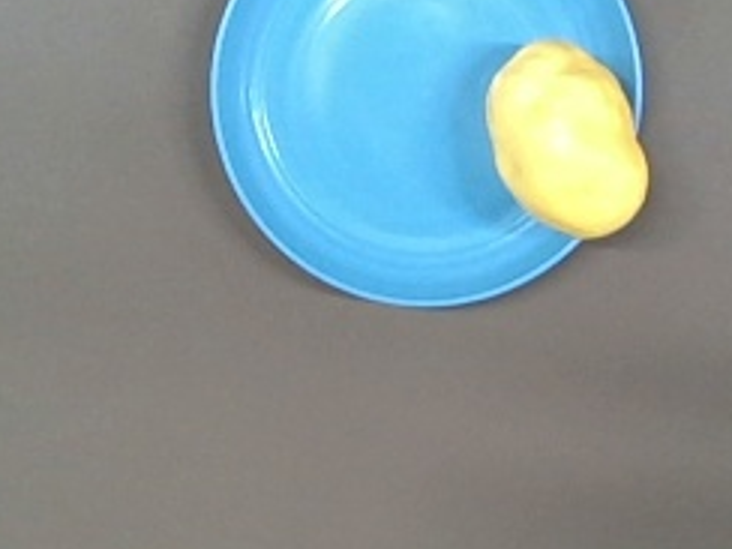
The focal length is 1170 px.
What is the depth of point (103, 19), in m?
0.55
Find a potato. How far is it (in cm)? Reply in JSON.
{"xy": [571, 142], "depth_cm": 50.3}
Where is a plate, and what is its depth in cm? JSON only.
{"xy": [373, 94], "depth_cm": 55.3}
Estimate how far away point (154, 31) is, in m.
0.55
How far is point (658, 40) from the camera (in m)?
0.56
